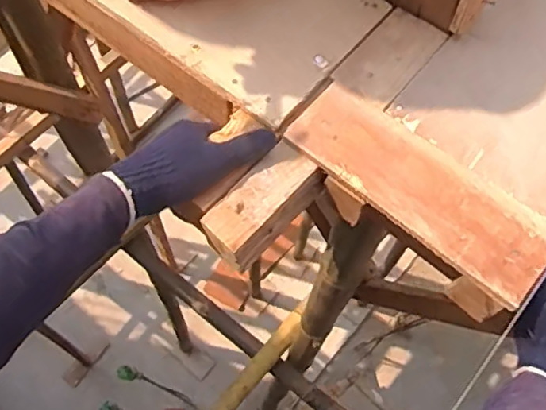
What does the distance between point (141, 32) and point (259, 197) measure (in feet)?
0.731

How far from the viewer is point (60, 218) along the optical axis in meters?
0.467

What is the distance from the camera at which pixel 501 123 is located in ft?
1.901

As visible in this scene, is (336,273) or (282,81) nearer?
(282,81)

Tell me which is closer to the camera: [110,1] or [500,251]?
[500,251]

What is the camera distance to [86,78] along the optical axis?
2.112 metres

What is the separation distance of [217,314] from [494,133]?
1.376 metres

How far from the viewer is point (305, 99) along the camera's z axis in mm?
582

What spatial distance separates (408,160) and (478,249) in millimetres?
103

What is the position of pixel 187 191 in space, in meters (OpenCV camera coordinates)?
(-0.078, -0.012, 0.534)

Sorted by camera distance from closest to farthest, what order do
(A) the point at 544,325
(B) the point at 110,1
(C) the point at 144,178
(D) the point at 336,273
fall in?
(C) the point at 144,178
(A) the point at 544,325
(B) the point at 110,1
(D) the point at 336,273

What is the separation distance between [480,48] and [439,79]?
5.9 centimetres

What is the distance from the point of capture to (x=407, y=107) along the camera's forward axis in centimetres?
58.3

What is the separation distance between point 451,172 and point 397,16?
0.631 feet

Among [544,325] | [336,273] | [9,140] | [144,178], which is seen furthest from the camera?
[9,140]

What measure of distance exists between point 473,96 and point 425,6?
0.346 ft

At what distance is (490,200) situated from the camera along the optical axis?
1.757 feet

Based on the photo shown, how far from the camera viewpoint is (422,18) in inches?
24.61

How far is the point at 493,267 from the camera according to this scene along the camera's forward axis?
20.29 inches

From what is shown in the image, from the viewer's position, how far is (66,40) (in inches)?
48.80

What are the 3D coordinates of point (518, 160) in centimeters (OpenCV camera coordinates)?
(23.3, -4.3, 56.5)

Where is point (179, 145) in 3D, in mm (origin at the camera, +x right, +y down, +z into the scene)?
(-85, -55, 536)

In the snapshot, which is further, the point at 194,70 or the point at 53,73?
the point at 53,73
